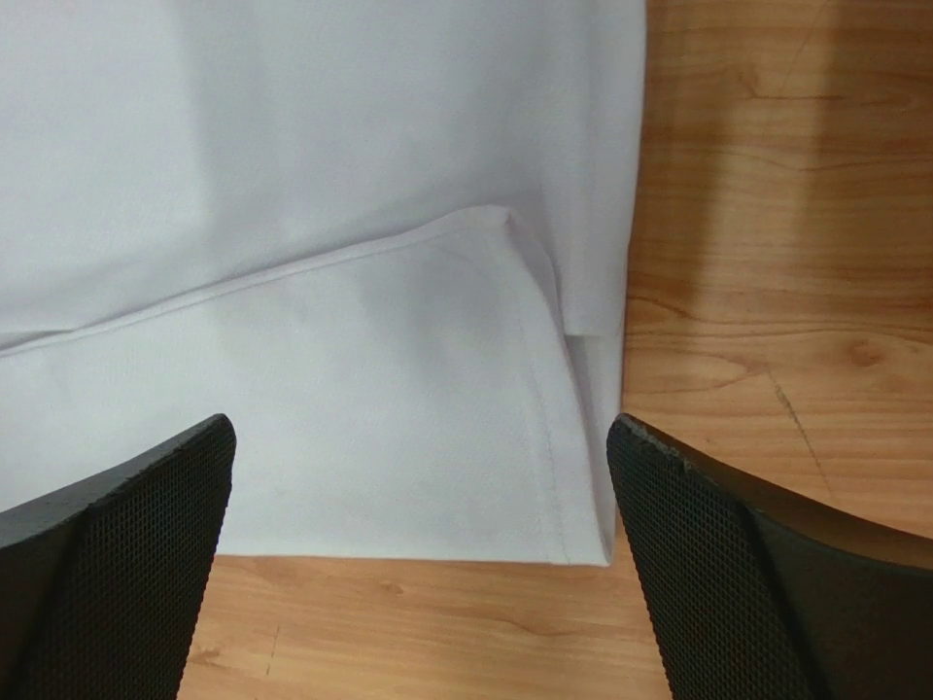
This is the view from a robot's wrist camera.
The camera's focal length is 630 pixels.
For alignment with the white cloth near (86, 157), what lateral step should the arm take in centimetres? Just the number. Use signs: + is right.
-11.2

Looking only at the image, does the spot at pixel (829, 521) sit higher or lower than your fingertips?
lower

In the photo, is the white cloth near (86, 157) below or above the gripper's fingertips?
above

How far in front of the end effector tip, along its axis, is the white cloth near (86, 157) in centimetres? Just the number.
9.8

